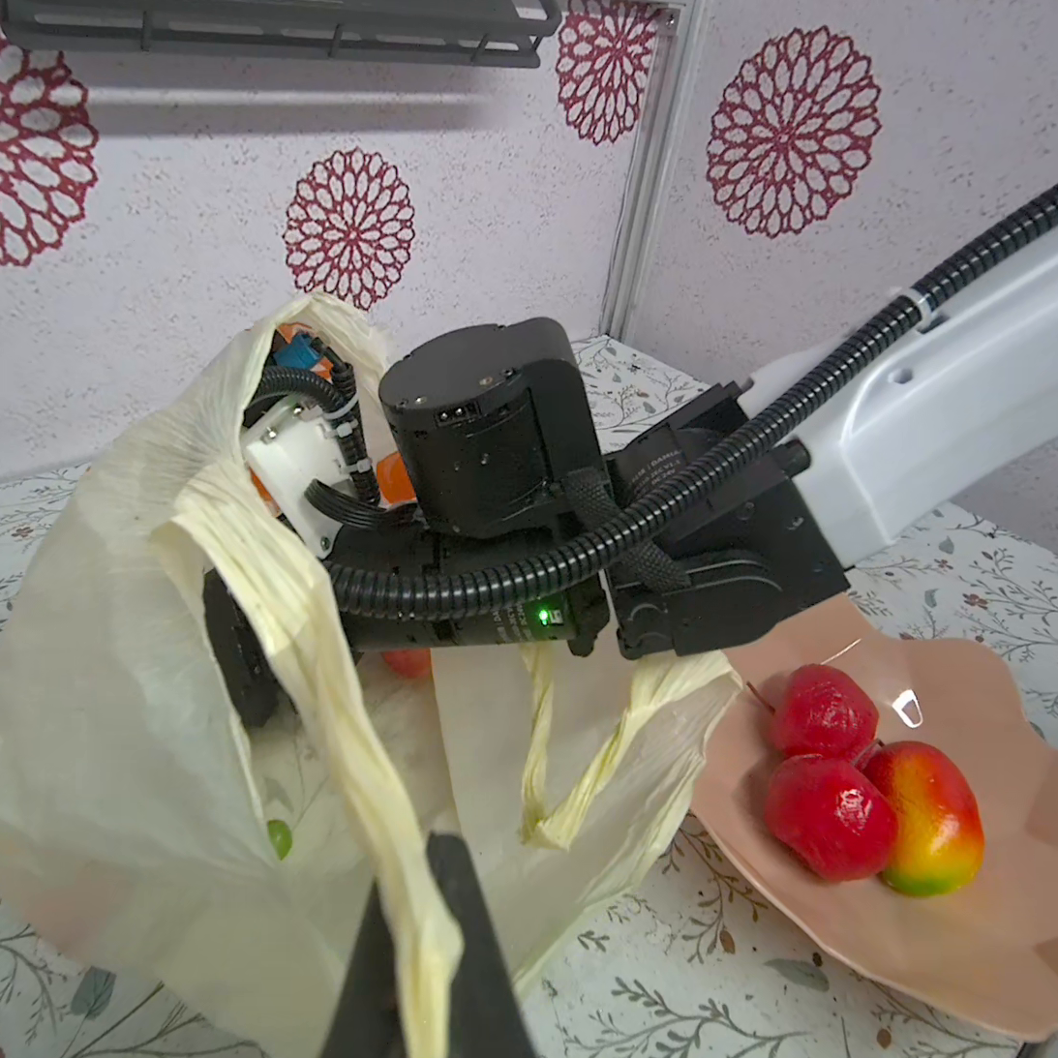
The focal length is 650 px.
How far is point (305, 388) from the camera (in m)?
0.263
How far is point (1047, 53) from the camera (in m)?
0.576
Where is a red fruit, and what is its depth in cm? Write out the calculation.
Position in the image: (830, 815)
Endpoints: (796, 853), (866, 779)
Size in pixels = sqrt((866 - 796)^2 + (853 - 779)^2) = 102 px
True size ≈ 5.1 cm
Depth = focal length * true size / size in pixels = 650 * 5.1 / 102 = 32.5 cm
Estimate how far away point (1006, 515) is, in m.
0.688
